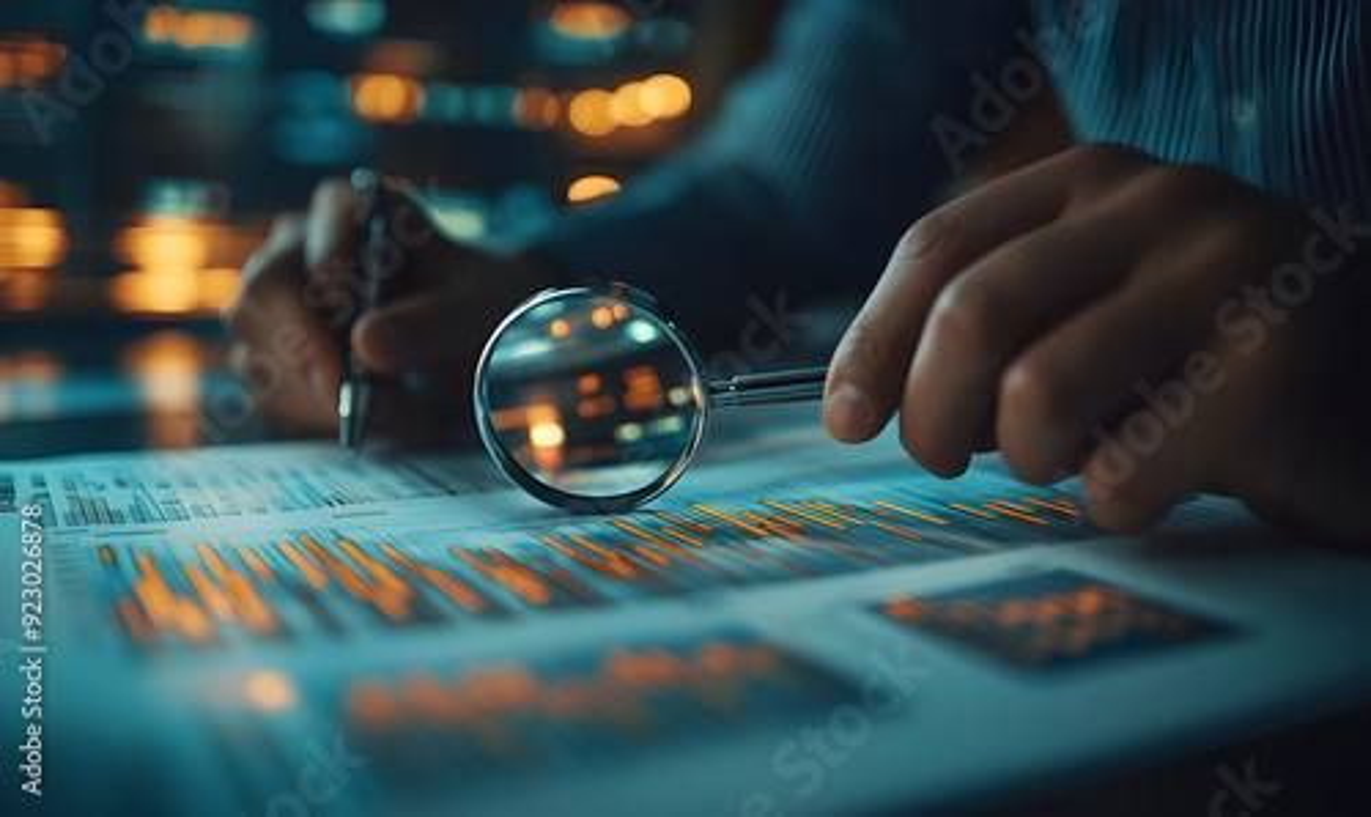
* **front-most of the pen seen at column 363, row 302, the magnifying glass metal rim:** the magnifying glass metal rim
* **the magnifying glass handle distance from lens:** 38.6 centimeters
* **viewer distance to the magnifying glass:** 40.8 centimeters
* **3D distance between the magnifying glass handle seen at column 769, row 390 and the magnifying glass seen at column 604, row 398:** 5.1 centimeters
